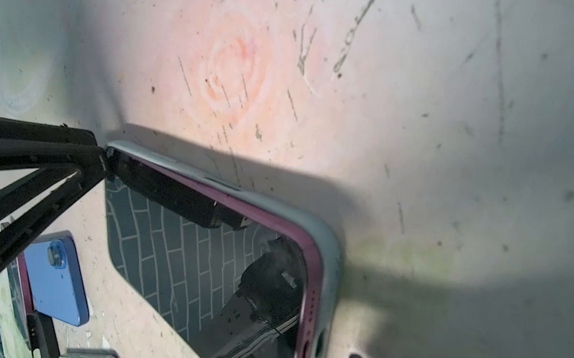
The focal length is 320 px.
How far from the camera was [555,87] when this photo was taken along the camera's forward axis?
69 mm

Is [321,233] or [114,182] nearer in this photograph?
[321,233]

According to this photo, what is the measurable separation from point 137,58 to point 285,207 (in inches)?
4.56

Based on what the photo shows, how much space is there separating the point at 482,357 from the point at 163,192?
129mm

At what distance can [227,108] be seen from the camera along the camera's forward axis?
5.13 inches

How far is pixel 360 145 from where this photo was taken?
0.097 meters

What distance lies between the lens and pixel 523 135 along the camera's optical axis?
7.3 cm

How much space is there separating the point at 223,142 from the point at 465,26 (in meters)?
0.090

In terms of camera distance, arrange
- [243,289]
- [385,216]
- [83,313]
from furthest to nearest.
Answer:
[83,313] → [243,289] → [385,216]

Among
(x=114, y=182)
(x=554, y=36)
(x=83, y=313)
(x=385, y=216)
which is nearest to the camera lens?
(x=554, y=36)

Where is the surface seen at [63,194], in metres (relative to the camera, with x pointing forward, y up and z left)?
(0.164, -0.008, 0.114)

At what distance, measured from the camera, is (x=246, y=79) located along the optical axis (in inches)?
4.81

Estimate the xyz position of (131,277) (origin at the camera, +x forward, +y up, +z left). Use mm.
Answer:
(189, -55, 92)

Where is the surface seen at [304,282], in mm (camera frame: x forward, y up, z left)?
(98, -30, -5)

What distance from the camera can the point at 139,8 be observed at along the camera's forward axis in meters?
0.161

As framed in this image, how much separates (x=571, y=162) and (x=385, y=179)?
0.040 m

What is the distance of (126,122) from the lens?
7.20 inches

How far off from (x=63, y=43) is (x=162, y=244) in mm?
169

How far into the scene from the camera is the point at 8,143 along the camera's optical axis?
132mm

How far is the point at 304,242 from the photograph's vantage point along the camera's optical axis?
0.100 meters

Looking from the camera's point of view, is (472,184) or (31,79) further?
(31,79)

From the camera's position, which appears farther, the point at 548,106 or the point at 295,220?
the point at 295,220

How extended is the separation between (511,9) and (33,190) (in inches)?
8.29
